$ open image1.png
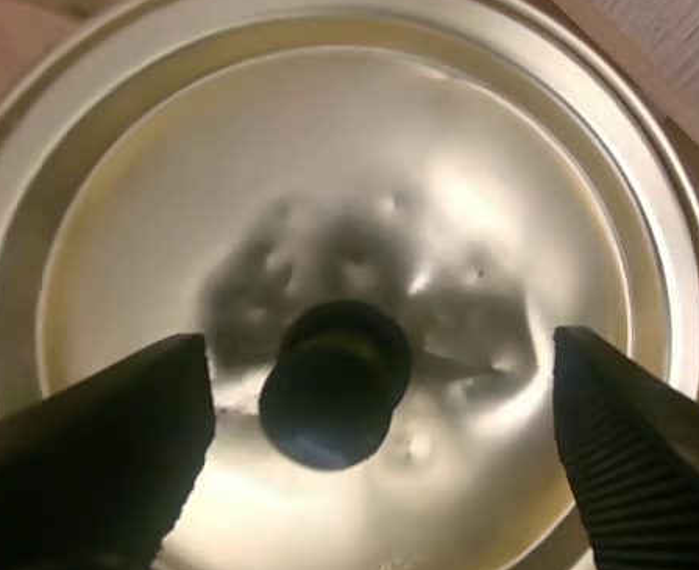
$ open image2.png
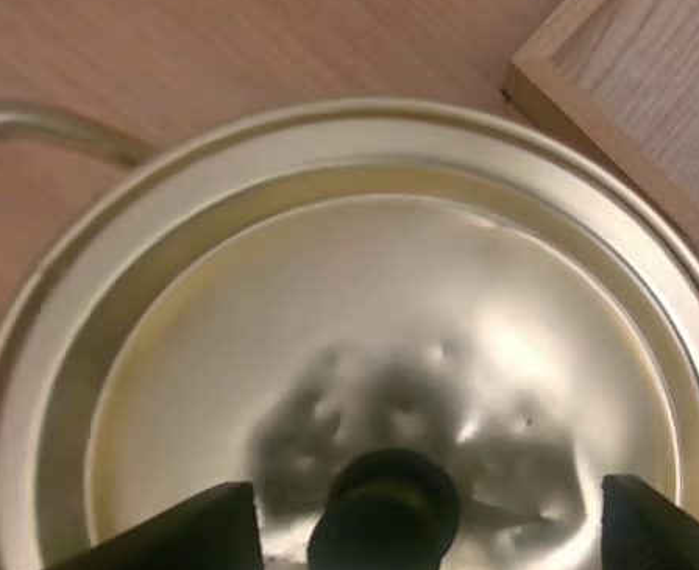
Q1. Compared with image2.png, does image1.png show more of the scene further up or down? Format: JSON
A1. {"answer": "down"}

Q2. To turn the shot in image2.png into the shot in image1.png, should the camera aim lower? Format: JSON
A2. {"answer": "yes"}

